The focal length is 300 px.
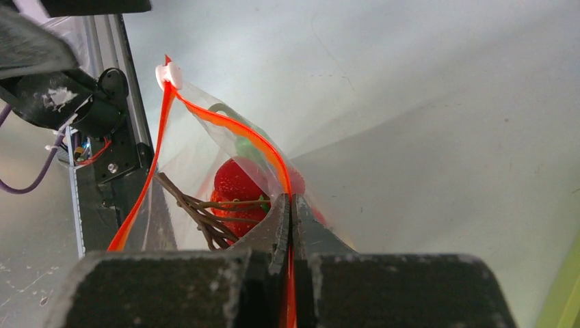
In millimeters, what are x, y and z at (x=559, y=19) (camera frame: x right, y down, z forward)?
(355, -194, 388)

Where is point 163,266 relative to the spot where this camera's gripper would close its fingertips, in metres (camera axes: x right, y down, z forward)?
(-0.014, -0.005, -0.116)

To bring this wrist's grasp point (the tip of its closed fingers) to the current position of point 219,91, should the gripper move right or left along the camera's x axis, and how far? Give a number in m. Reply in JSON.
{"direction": "left", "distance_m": 0.114}

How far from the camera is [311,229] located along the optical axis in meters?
0.10

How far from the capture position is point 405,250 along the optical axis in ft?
1.10

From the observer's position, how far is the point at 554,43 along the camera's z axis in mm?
379

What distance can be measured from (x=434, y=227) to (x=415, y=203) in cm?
3.4

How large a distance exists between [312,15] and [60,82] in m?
0.36

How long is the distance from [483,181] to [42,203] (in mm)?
628

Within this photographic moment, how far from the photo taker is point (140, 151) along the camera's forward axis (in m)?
0.45

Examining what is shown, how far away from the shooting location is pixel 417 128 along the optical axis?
0.38m

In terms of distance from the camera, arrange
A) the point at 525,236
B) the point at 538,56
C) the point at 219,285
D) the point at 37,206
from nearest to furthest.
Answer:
the point at 219,285, the point at 525,236, the point at 538,56, the point at 37,206

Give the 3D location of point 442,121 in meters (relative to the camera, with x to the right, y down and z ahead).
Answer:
(0.193, -0.056, 0.375)

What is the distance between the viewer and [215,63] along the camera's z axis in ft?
1.57

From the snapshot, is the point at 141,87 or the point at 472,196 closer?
the point at 472,196

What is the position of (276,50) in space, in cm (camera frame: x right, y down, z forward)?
(-2.5, -18.1, 46.2)

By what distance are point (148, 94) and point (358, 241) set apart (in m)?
0.40

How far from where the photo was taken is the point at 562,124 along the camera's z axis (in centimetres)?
34.6

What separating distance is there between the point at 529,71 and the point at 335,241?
0.43m

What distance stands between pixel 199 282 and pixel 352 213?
34.3 cm

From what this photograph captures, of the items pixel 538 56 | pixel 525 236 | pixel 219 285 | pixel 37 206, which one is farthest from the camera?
pixel 37 206

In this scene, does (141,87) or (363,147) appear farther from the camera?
(141,87)

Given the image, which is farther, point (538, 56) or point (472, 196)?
point (538, 56)

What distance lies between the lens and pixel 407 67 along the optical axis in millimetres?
409

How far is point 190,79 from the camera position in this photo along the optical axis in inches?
18.84

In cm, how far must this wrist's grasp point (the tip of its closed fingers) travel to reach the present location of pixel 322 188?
23.3

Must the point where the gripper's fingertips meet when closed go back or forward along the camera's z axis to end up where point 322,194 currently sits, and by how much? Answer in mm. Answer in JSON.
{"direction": "forward", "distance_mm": 227}
